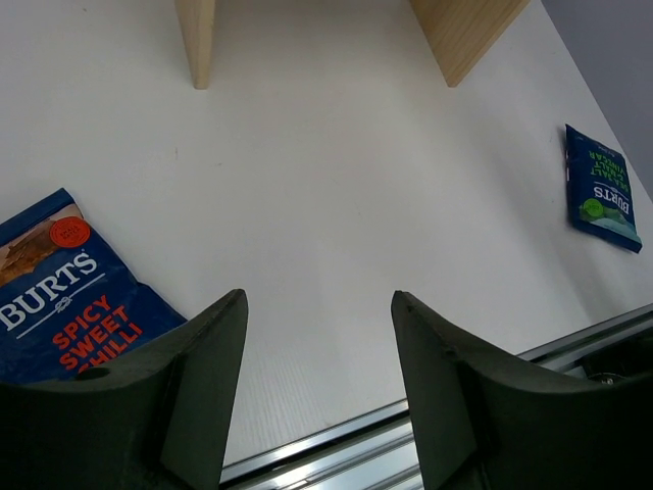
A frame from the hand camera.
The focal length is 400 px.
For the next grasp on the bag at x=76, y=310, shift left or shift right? left
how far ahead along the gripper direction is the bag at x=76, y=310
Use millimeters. about 87 mm
